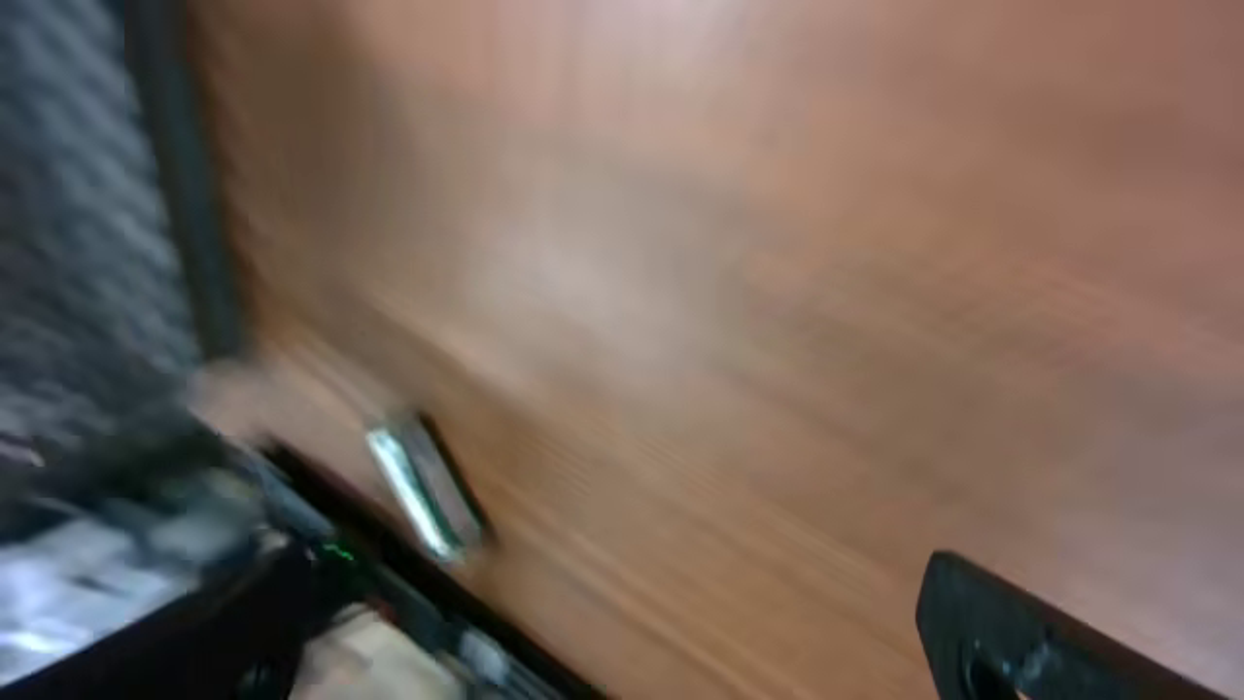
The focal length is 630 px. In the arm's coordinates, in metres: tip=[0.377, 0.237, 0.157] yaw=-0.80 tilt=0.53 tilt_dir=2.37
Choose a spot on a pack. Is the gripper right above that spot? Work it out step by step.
Pack: at (422, 485)
Where the gripper would land: (856, 269)
Offset right in the image ≈ -0.231 m
Offset up in the image ≈ -0.177 m
Image right, in the arm's axes = (cos(yaw), sin(yaw)) = (cos(-0.80), sin(-0.80)) = (0.697, -0.717)
Image up, in the arm's axes = (-sin(yaw), cos(yaw)) = (0.717, 0.697)
Move = offset right × image right + offset up × image up = -0.231 × (0.697, -0.717) + (-0.177) × (0.717, 0.697) = (-0.288, 0.042) m
Goal = tip + move = (0.377, 0.237) + (-0.288, 0.042) = (0.089, 0.279) m
Length of the move = √((-0.288)² + 0.042²) = 0.291 m
Lined up (within 0.02 m)? 0.291 ≥ 0.02, so no
